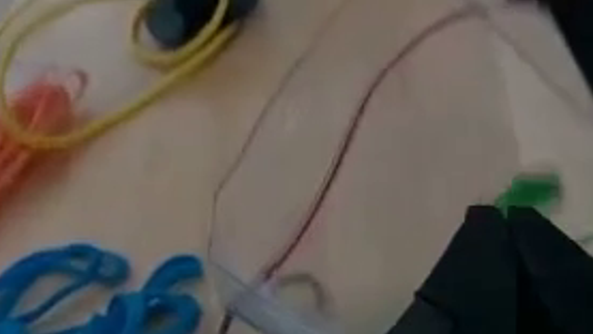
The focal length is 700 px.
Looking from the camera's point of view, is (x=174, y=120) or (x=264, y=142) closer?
(x=264, y=142)

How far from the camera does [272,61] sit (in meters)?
0.385

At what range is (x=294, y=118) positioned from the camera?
0.353 m

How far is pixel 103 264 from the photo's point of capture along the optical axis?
0.324 meters

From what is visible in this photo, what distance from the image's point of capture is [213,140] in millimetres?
360

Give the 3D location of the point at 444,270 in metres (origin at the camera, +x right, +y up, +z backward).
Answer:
(0.017, -0.012, -0.081)

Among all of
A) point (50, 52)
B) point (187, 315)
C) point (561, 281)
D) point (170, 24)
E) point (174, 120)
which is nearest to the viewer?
point (561, 281)

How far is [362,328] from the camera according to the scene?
27.1 centimetres

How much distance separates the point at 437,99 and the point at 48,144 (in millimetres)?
192

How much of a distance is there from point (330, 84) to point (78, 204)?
0.433ft

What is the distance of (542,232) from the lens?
90mm

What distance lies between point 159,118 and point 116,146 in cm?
2.5

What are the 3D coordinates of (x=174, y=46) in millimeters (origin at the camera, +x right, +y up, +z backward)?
(-66, 68, -408)

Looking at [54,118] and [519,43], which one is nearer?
[519,43]

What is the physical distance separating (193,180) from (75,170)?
6.6cm

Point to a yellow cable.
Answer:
(114, 48)

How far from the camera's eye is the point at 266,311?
289 millimetres

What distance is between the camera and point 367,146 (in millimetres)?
327
